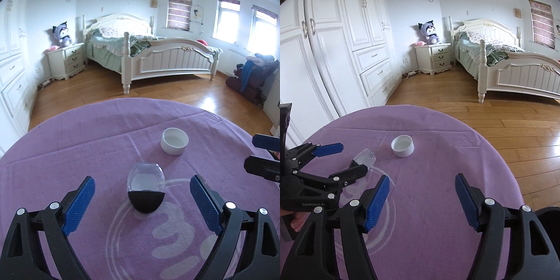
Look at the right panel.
<question>Which is farther out, the glossy wooden plank floor at (522, 137) or the white nightstand at (437, 57)?</question>
<answer>white nightstand</answer>
<question>Can you tell how far the purple plush toy at (429, 30) is from the camera? In centimeters, please. Leave out the unit.</question>
<answer>192.0</answer>
<question>I need to know which of the spot at pixel (389, 238) and the spot at pixel (371, 86) is farther from the camera.</question>
<answer>spot at pixel (371, 86)</answer>
<question>I'd like the distance from the camera to the spot at pixel (466, 119). In centimeters, please. Leave out the unit.</question>
<answer>113.4</answer>
<question>Camera-to-spot at pixel (489, 130) range? In centimeters, please. Leave out the unit.</question>
<answer>98.0</answer>
